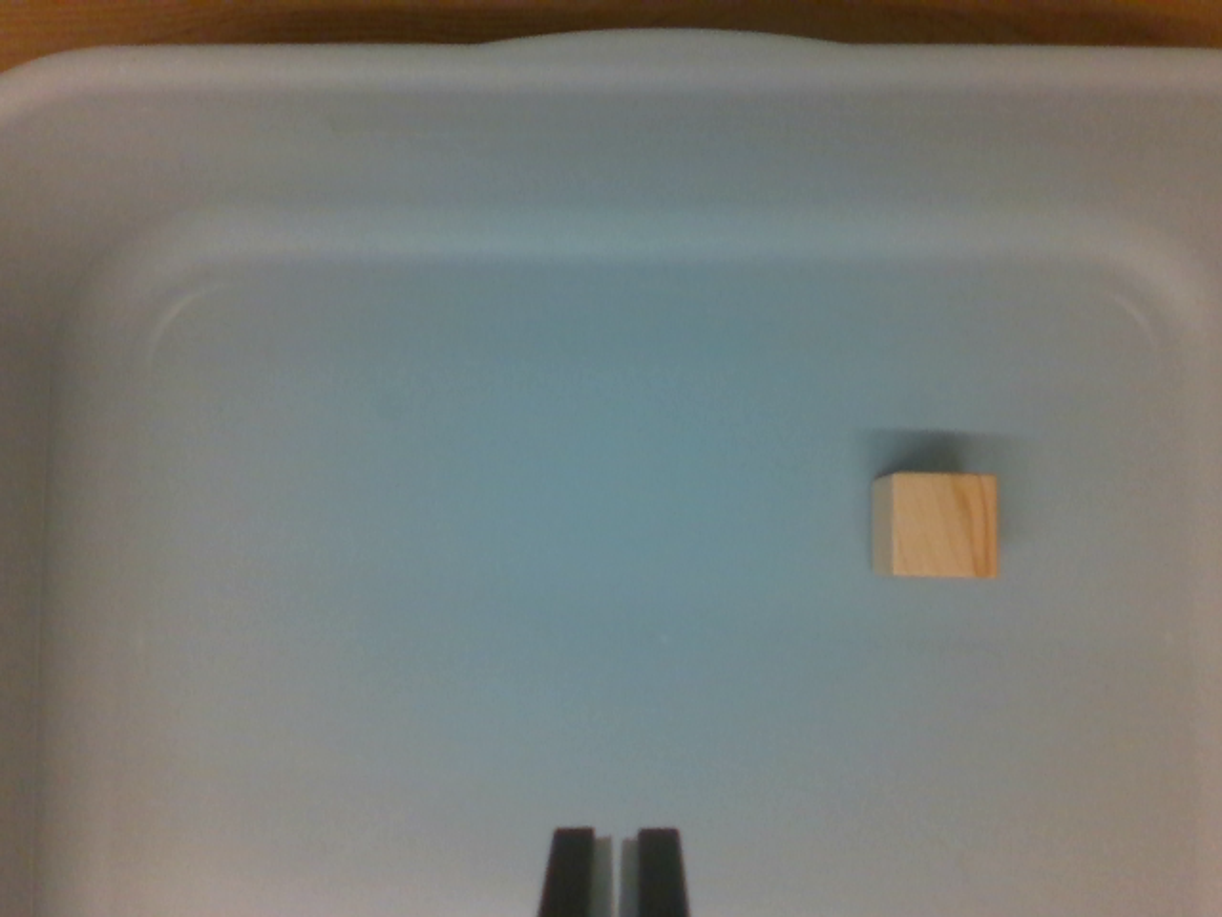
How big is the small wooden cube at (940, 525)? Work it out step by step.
True size ~ 5.3 cm
Edges: (873, 525), (997, 525)
Size in pixels = 997 - 873 = 124 px
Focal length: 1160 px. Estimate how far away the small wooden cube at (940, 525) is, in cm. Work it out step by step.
Depth = focal length * true size / size in pixels = 1160 * 5.3 / 124 = 49.6 cm
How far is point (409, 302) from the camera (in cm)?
54.6
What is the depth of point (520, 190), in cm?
54.0
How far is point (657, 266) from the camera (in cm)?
54.8
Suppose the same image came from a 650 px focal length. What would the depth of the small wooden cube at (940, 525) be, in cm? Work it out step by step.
Depth = focal length * true size / size in pixels = 650 * 5.3 / 124 = 27.8 cm
